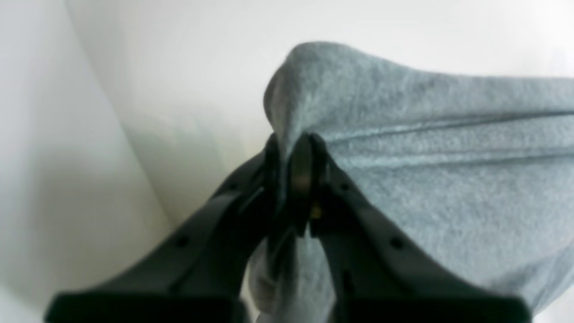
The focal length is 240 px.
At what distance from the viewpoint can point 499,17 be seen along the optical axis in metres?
0.31

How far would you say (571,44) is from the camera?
31.9cm

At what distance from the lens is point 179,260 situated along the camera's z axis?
57 millimetres

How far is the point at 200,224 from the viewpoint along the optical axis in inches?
2.72

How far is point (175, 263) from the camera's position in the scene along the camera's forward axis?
2.19 inches

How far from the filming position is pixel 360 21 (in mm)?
307

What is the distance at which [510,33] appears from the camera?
1.030 feet
